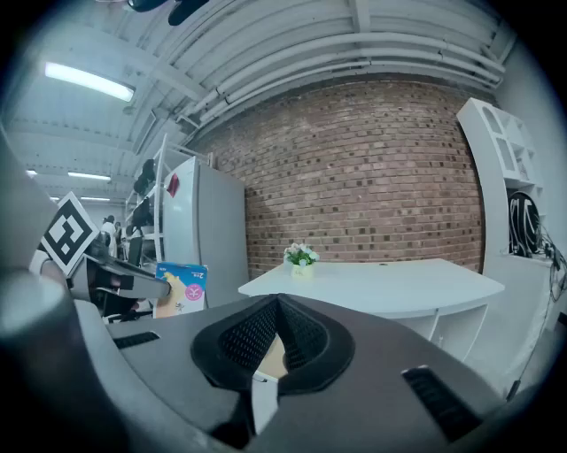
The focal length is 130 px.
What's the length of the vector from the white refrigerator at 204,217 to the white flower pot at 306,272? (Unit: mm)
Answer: 705 mm.
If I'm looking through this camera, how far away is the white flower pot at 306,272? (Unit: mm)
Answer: 660 mm.
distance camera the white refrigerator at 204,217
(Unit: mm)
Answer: 789 mm.
